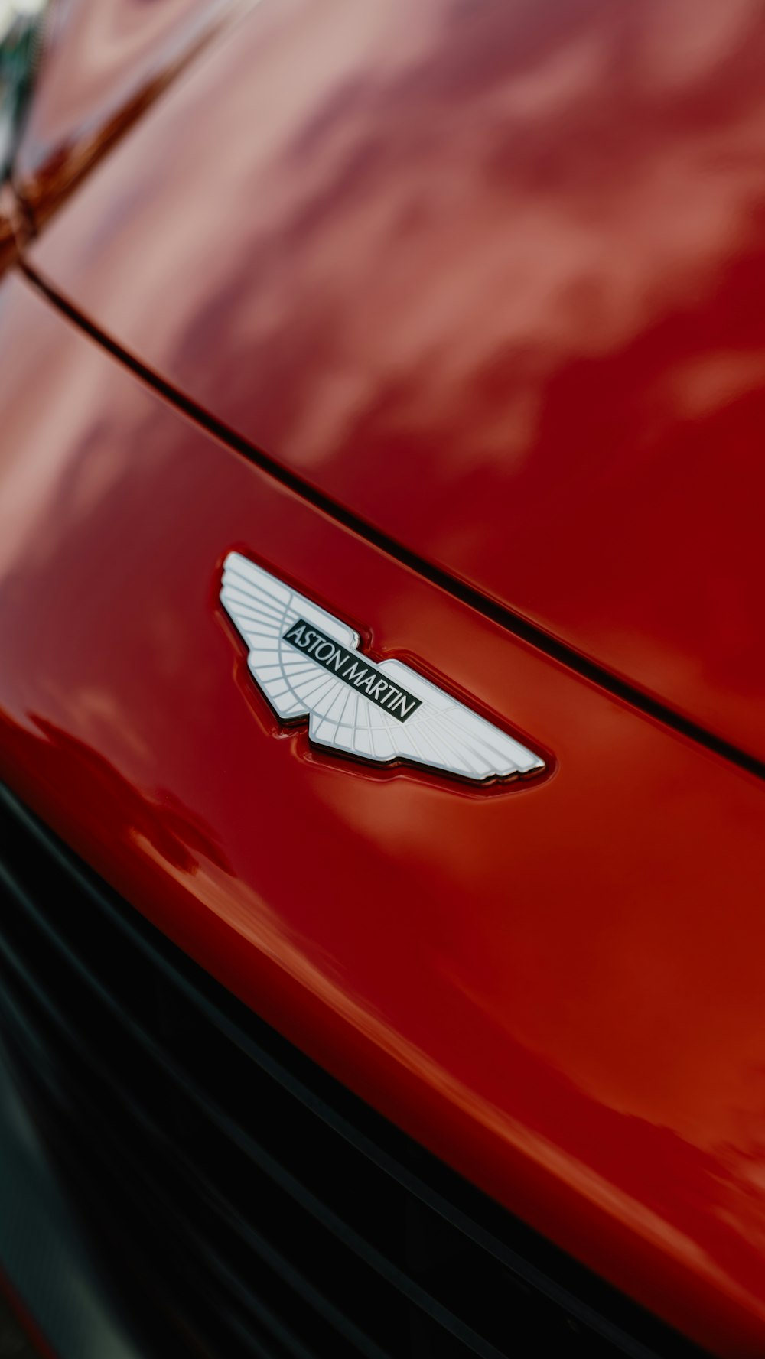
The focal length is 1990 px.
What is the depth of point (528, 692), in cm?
61.2
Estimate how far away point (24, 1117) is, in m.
0.806
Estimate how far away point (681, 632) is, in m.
0.610
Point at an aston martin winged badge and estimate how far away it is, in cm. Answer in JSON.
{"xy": [356, 685], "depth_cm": 62.4}
